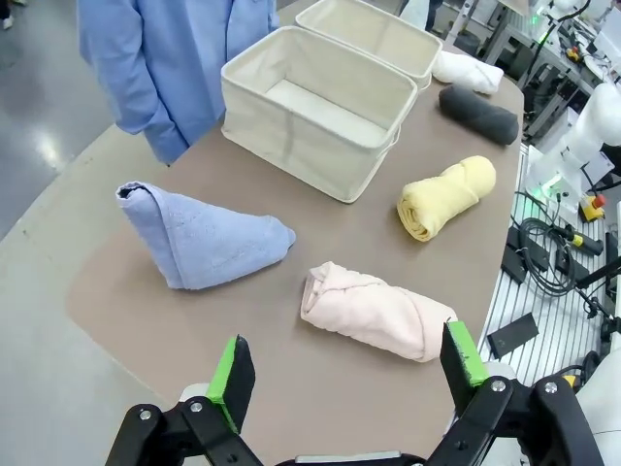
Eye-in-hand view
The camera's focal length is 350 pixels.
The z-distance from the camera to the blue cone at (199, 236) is 381 millimeters.
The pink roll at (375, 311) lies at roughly 433 millimeters from the camera.
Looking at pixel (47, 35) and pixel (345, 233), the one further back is pixel (47, 35).
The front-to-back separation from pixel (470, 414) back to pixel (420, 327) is 356 millimeters.
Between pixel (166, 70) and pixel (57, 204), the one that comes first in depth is pixel (166, 70).
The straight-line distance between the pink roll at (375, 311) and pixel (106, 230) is 1350 millimeters.
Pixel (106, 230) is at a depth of 1362 millimeters.
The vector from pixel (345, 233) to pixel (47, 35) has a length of 3118 millimeters.
